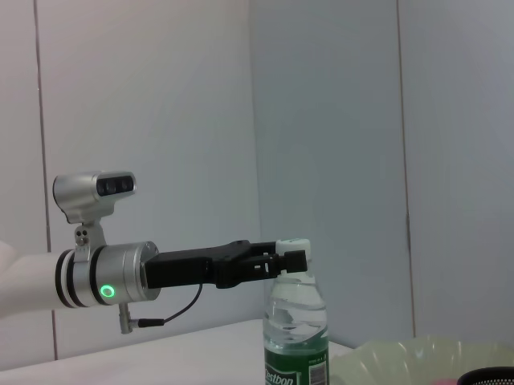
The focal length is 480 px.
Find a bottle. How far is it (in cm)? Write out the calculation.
Pixel: (296, 338)
Edge pixels: (266, 312), (325, 312)
Span in pixels = 325 - 266 = 59 px
Real span ≈ 5.3 cm
Depth = focal length × real span / span in pixels = 480 × 5.3 / 59 = 43.1 cm
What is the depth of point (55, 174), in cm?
77.7
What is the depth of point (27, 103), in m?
0.75
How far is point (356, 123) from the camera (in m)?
0.72
